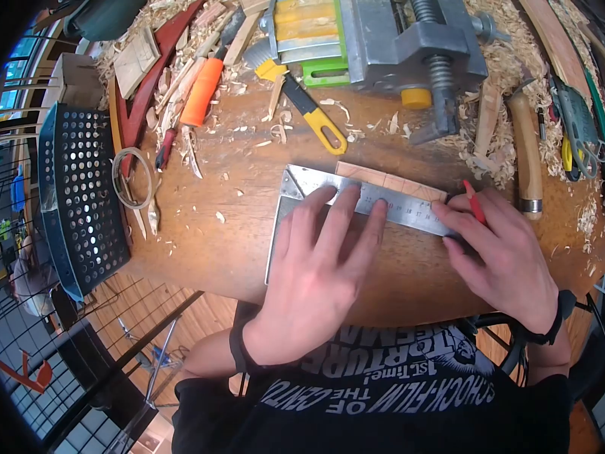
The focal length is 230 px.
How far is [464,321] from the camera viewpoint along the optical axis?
0.942ft

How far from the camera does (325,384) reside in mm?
208

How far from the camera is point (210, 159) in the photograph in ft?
0.78

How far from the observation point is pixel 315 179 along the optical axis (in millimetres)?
211

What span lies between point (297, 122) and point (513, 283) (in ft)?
0.78

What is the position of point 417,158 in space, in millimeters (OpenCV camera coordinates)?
(107, -65, 194)

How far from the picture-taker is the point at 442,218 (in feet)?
0.56

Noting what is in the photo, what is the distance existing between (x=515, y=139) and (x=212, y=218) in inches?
13.81

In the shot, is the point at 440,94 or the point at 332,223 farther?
the point at 332,223

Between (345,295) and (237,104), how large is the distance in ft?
0.70

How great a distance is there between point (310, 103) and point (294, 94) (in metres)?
0.02

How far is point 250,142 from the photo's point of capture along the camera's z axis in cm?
22.4

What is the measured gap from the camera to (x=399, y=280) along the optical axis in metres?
0.23

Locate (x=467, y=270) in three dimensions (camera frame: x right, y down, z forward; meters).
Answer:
(0.145, 0.039, 0.165)

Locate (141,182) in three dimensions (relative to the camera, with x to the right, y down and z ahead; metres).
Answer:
(-0.232, -0.063, 0.269)

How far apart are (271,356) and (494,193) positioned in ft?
0.79

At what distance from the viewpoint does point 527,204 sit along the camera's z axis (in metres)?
0.15

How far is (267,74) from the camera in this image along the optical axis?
19.6cm

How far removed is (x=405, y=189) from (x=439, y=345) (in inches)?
7.26
